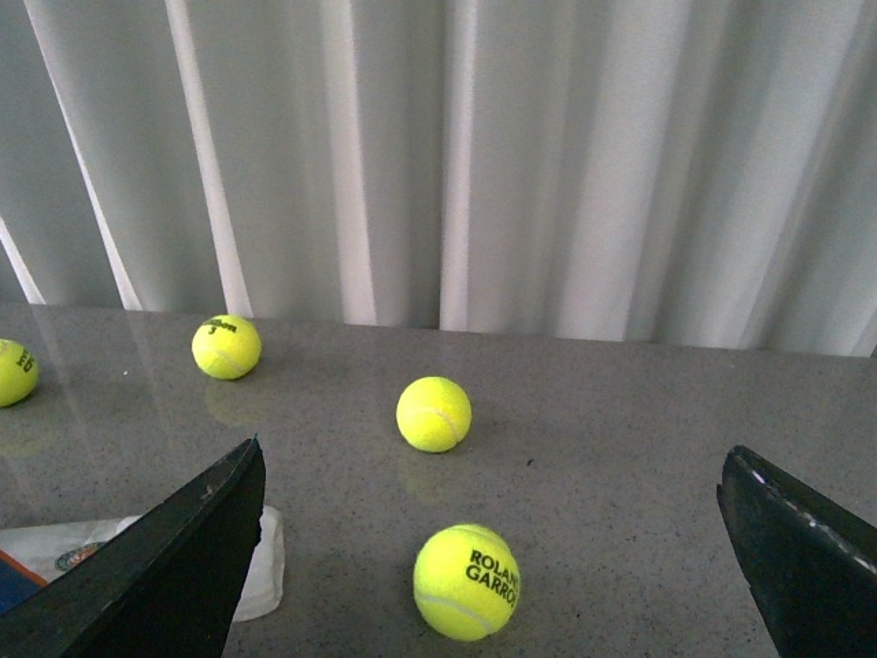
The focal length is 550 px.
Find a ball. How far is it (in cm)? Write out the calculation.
Location: (467, 576)
Edge pixels: (414, 582), (520, 582)
Apparent size = 520 - 414 = 106 px
True size ~ 6.5 cm
Distance = focal length * true size / apparent size = 550 * 6.5 / 106 = 33.7 cm
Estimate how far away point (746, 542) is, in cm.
9.2
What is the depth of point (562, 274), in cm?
68.1
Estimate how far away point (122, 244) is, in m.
0.662
